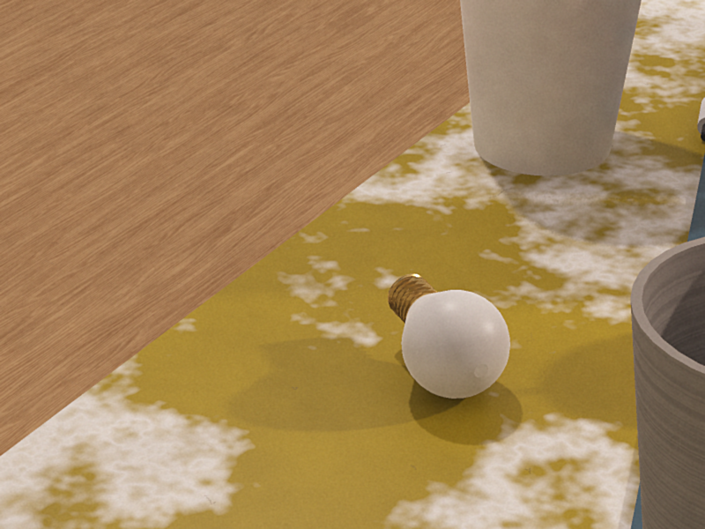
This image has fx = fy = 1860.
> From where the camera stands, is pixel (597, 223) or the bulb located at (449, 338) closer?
bulb located at (449, 338)
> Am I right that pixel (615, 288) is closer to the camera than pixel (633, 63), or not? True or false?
True.
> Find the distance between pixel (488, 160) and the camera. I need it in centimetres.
82.2
